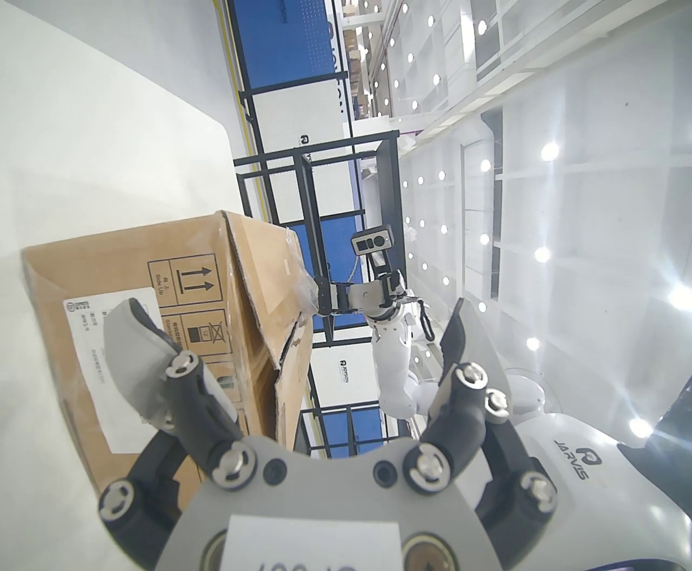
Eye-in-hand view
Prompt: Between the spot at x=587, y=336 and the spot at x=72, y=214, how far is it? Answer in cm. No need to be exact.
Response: Approximately 514 centimeters

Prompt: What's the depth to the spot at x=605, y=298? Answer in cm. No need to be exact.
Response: Approximately 319 centimeters

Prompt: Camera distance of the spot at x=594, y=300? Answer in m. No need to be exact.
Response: Approximately 3.33 meters

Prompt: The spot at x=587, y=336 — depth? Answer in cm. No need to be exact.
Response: Approximately 347 centimeters

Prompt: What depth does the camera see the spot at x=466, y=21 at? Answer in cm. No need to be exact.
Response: Approximately 327 centimeters

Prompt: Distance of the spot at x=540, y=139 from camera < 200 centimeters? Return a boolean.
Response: False

